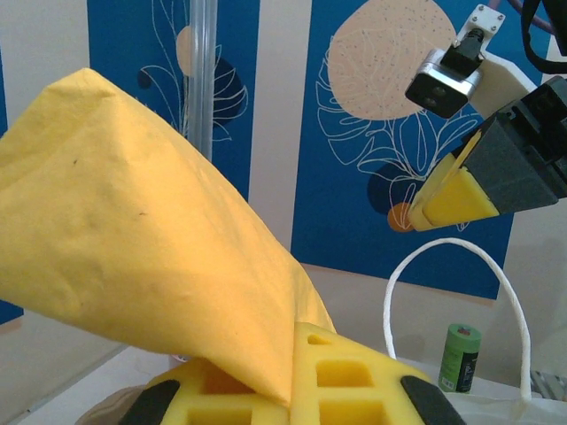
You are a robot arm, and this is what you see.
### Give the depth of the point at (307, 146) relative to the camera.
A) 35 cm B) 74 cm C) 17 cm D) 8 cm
B

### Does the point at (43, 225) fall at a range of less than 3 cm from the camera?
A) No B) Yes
A

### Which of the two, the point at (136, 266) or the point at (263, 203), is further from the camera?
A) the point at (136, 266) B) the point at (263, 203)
B

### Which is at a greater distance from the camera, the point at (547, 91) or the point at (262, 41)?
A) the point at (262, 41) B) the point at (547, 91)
A

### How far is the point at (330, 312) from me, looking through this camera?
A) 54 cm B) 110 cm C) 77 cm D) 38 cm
C

